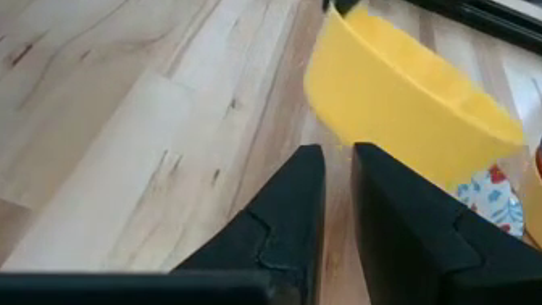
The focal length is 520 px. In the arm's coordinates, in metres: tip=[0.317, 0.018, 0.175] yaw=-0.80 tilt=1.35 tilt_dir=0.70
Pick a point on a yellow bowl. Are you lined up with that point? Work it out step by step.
Yellow bowl: pixel (402, 99)
Spot straight below the gripper: below the picture
Gap right in the picture ~ 0.047 m
Gap up in the picture ~ 0.097 m
Picture right, in the arm's axes = (cos(yaw), sin(yaw)) = (cos(-0.80), sin(-0.80)) = (0.697, -0.717)
Picture up, in the arm's axes = (-sin(yaw), cos(yaw)) = (0.717, 0.697)
Move = gap right * picture right + gap up * picture up = 0.047 * (0.697, -0.717) + 0.097 * (0.717, 0.697) = (0.102, 0.034) m
Target = tip + move = (0.317, 0.018) + (0.102, 0.034) = (0.419, 0.052) m
Length of the move = sqrt(0.102**2 + 0.034**2) = 0.108 m
Lined up (within 0.02 m)? 0.108 >= 0.02, so no
